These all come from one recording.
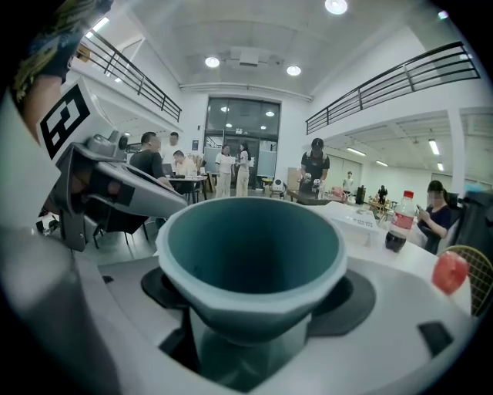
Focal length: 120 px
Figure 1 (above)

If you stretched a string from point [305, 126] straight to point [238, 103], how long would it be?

roughly 3.38 m

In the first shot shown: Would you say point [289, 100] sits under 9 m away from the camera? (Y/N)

Y.

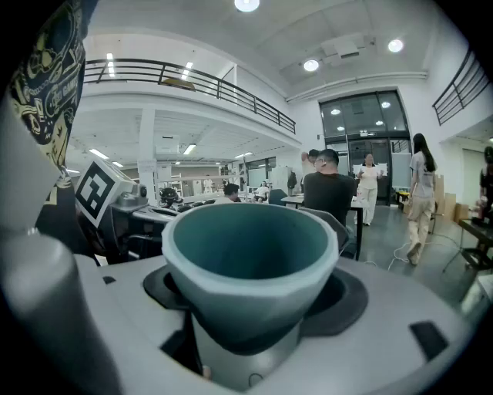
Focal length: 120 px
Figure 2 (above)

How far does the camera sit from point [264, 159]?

Roughly 6.40 m.

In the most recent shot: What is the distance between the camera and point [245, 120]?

It's roughly 2.65 m from the lens.

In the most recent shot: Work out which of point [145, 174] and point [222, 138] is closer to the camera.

Point [145, 174] sits closer.

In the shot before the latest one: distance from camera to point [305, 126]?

I'd say 4.74 m.

